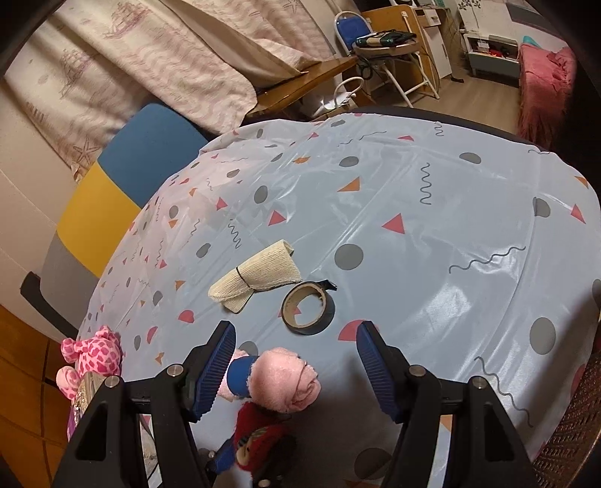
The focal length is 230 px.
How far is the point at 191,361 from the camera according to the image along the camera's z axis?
0.080 meters

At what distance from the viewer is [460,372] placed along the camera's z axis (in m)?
0.122

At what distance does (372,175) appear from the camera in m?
0.273

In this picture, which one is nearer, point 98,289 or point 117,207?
point 98,289

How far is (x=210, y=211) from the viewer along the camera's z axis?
395mm

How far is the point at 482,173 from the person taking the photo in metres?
0.186

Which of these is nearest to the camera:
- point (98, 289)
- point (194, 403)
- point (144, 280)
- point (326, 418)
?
point (194, 403)

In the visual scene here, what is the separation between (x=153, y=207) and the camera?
1.839ft

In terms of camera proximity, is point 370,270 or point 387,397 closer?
point 387,397

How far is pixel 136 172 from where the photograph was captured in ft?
2.221

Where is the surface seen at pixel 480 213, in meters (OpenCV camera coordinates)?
(0.183, -0.048, 0.170)

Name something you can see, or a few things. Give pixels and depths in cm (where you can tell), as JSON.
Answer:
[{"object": "patterned tablecloth", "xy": [432, 233], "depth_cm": 19.2}, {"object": "pink spotted plush toy", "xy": [94, 357]}]

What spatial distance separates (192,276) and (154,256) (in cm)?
19.1

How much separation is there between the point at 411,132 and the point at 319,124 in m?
0.239

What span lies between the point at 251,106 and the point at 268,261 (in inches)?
31.51

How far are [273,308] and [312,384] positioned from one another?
0.331 ft

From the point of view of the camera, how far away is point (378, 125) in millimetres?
324

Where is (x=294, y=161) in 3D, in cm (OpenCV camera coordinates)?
(-0.2, -17.3, 37.3)
